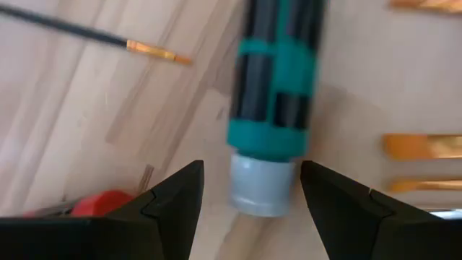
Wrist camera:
Operator: Does the white cap at 262,178 have a width larger than 1.1 cm?
Robot: Yes.
Operator: in the picture, is the teal white-capped bottle at 268,131 down or up relative to the white cap at 262,178?
Robot: up
